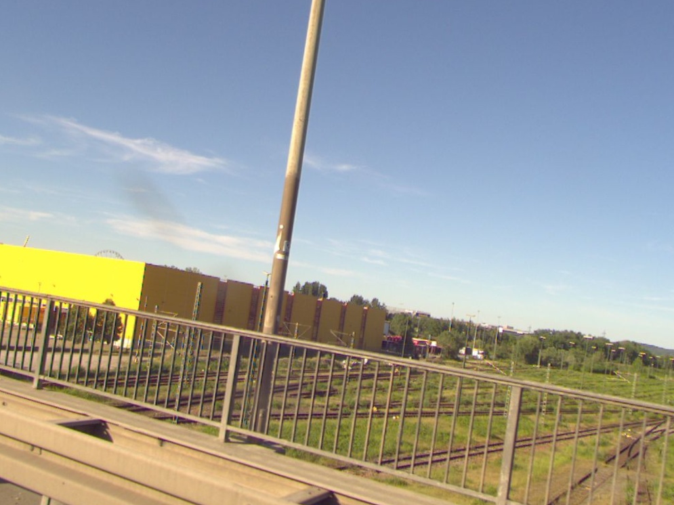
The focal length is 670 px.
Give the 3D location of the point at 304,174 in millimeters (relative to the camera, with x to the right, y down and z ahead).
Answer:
(-317, -717, 6425)

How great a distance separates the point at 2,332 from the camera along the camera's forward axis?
7.31m

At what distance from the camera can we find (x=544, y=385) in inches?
187

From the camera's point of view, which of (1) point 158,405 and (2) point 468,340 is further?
(2) point 468,340

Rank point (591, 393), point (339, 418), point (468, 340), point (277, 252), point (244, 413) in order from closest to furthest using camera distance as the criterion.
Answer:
point (591, 393), point (277, 252), point (244, 413), point (339, 418), point (468, 340)

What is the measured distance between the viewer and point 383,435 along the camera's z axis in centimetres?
5888

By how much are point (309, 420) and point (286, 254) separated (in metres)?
58.6

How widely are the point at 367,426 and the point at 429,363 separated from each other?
2319 inches

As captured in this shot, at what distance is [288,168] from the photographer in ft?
20.3

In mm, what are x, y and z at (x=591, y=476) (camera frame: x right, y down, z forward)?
(21754, 18470, 57543)

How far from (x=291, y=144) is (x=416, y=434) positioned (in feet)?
196

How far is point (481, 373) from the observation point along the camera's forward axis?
497 cm

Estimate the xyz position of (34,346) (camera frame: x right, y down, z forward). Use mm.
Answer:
(-3309, 980, 7112)

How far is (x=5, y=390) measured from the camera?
178 feet

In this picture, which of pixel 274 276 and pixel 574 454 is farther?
pixel 574 454

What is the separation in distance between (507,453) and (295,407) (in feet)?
72.4

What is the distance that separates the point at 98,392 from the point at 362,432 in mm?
22927

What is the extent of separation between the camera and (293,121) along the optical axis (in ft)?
20.3

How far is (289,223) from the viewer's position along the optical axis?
20.4 ft

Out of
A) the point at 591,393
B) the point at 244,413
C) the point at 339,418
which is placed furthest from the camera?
the point at 339,418

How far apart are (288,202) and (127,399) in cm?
5669

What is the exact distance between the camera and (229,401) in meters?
63.1

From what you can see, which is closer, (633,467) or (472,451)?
(472,451)
